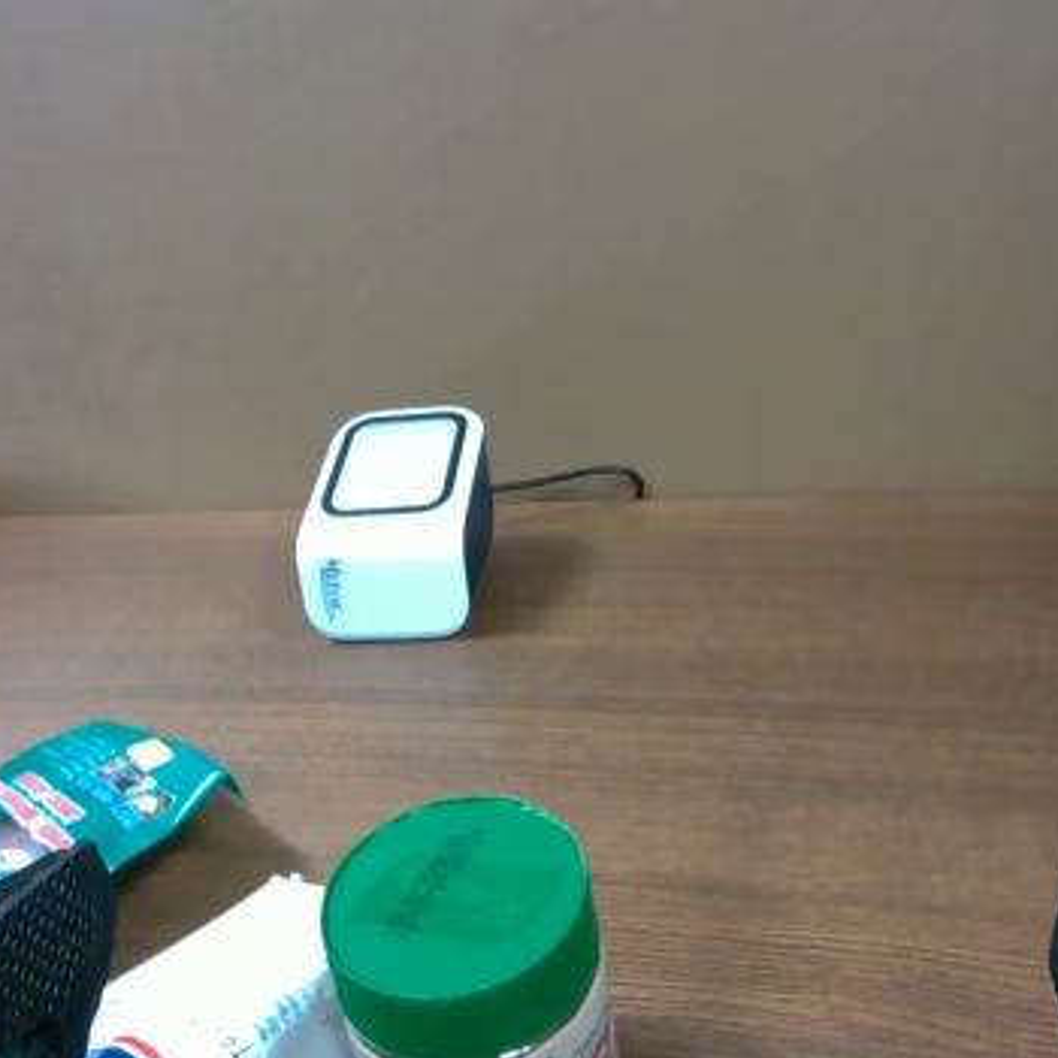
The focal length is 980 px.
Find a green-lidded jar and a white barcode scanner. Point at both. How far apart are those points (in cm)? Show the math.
Green-lidded jar: pixel (460, 920), depth ≈ 22.6 cm
White barcode scanner: pixel (394, 533), depth ≈ 49.7 cm
Offset in the image plane ≈ 11.4 cm
Depth offset = 49.7 - 22.6 = 27.1 cm
Total distance = sqrt(offset in the image plane^2 + depth offset^2) = sqrt(11.4^2 + 27.1^2) = 29.4 cm
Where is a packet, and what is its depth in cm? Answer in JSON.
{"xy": [113, 784], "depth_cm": 37.0}
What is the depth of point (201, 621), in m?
0.561
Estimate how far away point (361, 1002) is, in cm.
21.6
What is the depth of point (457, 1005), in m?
0.207
